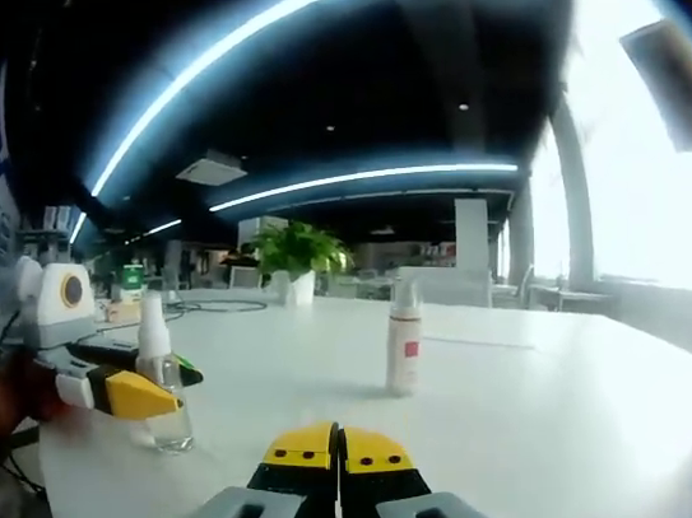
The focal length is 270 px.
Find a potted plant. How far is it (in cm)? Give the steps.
Position in the image: (296, 250)
Opposite edges: (271, 281), (319, 230)
Size in the image = √((319 − 271)² + (281 − 230)²) = 70 px
Real size ≈ 25.8 cm
Distance = focal length × real size ÷ size in the image = 270 × 25.8 ÷ 70 = 99.5 cm
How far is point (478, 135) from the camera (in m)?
2.540
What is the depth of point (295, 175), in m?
3.786
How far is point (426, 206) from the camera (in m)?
4.642
